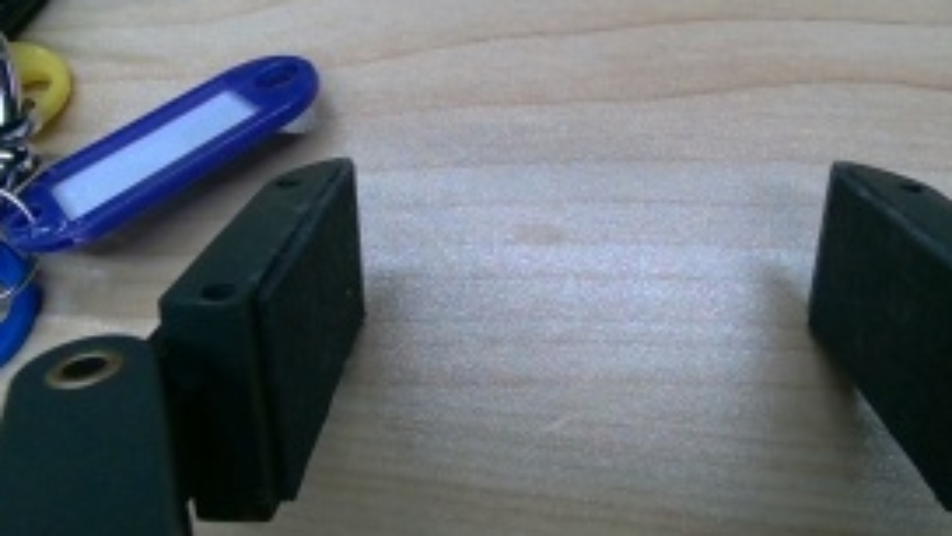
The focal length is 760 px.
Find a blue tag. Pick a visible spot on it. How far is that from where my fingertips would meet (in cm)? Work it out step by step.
Where the fingertips would meet: pixel (587, 233), depth ≈ 11.2 cm
Blue tag: pixel (134, 166), depth ≈ 10.8 cm
Forward = object depth − fingertip depth = 10.8 − 11.2 = -0.4 cm
Right of the fingertips ≈ -6.4 cm
Down from the fingertips ≈ -1.0 cm
Total distance = √(forward² + right² + down²) = √((-0.4)² + (-6.4)² + (-1.0)²) = 6.5 cm
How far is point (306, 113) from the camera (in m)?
0.12
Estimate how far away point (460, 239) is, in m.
0.11
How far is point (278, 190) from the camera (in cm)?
8.5
